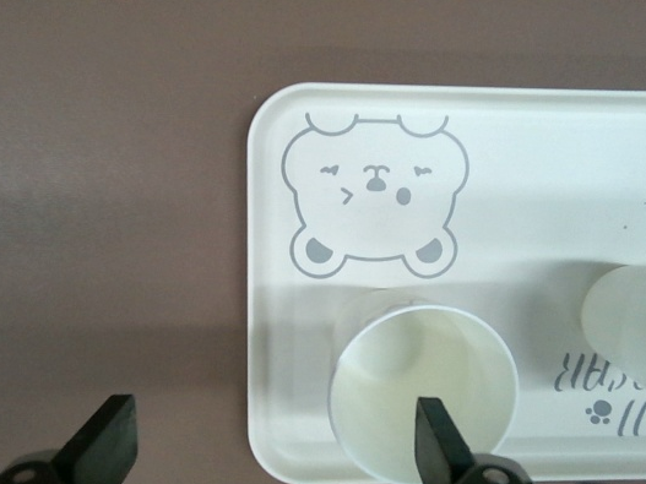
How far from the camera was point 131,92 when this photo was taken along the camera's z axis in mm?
252

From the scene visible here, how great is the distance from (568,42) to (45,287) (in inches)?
12.65

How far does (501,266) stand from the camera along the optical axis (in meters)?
0.274

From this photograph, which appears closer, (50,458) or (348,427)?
(50,458)

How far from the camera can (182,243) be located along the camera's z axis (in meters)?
0.261

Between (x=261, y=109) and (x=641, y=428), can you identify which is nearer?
(x=261, y=109)

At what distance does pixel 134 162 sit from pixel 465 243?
189mm

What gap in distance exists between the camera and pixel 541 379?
0.927 ft

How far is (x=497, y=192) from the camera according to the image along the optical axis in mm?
270

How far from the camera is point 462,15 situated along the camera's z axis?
0.860 ft

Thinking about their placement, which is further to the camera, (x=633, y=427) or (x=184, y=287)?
(x=633, y=427)

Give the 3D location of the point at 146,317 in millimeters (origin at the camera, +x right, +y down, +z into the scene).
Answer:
(-99, 43, 263)

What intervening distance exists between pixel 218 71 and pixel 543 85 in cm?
18.0

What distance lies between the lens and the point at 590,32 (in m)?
0.268

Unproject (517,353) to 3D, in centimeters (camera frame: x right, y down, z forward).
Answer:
(11.4, 6.5, 28.1)

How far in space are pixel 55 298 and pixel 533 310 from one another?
0.892 feet

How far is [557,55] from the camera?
268 millimetres

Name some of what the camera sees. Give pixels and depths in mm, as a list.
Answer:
- tray [522, 151]: 269 mm
